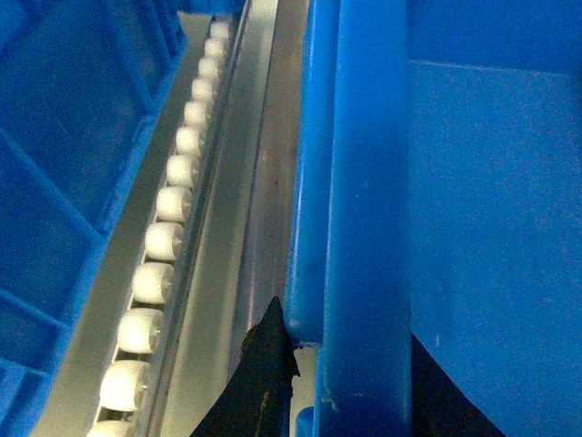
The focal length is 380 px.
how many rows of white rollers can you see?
Just one row.
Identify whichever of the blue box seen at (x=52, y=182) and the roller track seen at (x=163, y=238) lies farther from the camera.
The roller track
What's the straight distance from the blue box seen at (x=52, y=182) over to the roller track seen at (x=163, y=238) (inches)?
3.4 in
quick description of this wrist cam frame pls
Dark gripper fingers reach in from the bottom edge around a blue plastic-looking edge, with a metal rail holding a line of white rollers on the left and more blue surfaces on both sides.
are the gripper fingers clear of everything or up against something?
The dark fingers are up against a blue object.
